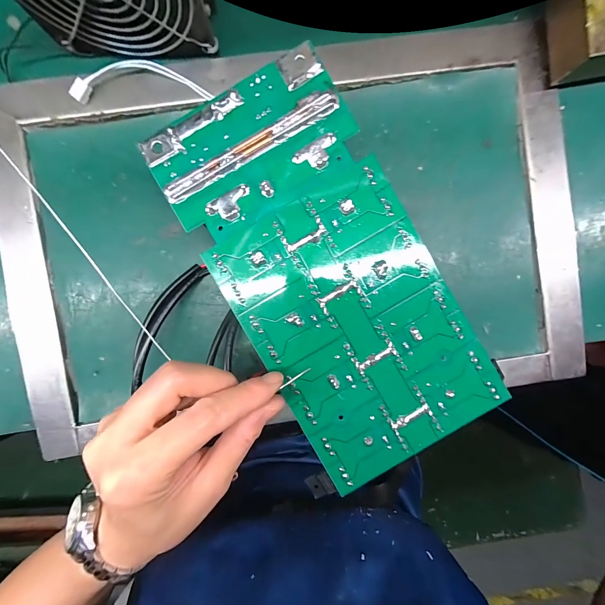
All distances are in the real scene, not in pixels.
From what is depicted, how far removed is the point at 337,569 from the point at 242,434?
0.10m

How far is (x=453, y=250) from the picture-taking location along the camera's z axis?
246 mm

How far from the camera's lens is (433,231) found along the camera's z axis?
244 mm

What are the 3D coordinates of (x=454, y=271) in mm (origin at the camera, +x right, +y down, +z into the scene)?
(129, -27, 246)

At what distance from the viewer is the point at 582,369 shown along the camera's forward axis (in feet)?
0.80

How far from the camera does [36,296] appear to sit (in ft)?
0.75

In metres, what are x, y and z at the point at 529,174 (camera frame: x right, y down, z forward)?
(0.189, -0.106, 0.242)

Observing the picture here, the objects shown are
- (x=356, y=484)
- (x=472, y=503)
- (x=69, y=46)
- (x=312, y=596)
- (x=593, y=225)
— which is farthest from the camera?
(x=472, y=503)

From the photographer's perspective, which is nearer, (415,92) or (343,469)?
(343,469)

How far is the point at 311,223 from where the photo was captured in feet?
0.61

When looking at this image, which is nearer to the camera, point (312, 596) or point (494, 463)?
point (312, 596)

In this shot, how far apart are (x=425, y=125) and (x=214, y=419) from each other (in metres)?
0.27

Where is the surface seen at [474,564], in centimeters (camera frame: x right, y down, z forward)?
(68.6, 104.5, 115.9)

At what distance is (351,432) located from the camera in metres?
0.19

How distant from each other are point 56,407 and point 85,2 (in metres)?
0.29

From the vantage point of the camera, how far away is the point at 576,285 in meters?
0.24

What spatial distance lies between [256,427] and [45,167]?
26.1 cm

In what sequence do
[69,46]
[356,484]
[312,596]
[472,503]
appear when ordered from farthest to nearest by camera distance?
1. [472,503]
2. [69,46]
3. [356,484]
4. [312,596]

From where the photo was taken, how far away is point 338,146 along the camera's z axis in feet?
0.61

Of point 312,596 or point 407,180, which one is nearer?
point 312,596

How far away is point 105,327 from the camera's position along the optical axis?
241mm

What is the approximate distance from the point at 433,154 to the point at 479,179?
44 millimetres

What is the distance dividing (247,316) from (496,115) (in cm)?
26.2
